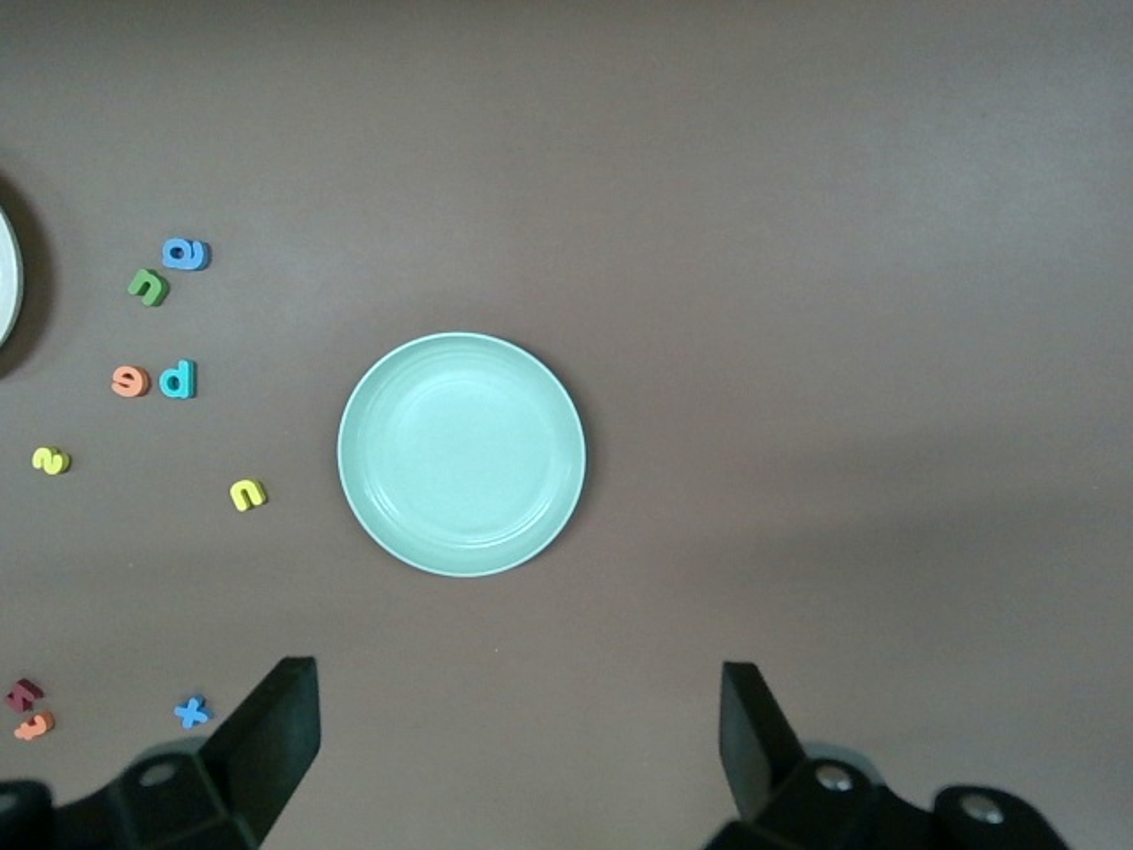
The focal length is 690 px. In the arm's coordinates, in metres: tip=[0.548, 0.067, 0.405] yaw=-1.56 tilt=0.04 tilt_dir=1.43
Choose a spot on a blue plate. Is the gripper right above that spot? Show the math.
Blue plate: at (462, 447)
Spot straight below the gripper: (570, 448)
Gap right in the picture ~ -0.089 m
Gap up in the picture ~ 0.001 m
Picture right, in the arm's axes = (cos(yaw), sin(yaw)) = (cos(-1.56), sin(-1.56)) = (0.011, -1.000)
Picture up, in the arm's axes = (-sin(yaw), cos(yaw)) = (1.000, 0.011)
Move = gap right * picture right + gap up * picture up = -0.089 * (0.011, -1.000) + 0.001 * (1.000, 0.011) = (0.000, 0.089) m
Target = tip + move = (0.548, 0.067) + (0.000, 0.089) = (0.548, 0.156) m
Length of the move = sqrt(0.000**2 + 0.089**2) = 0.089 m
Lined up (within 0.02 m)? 0.089 >= 0.02, so no
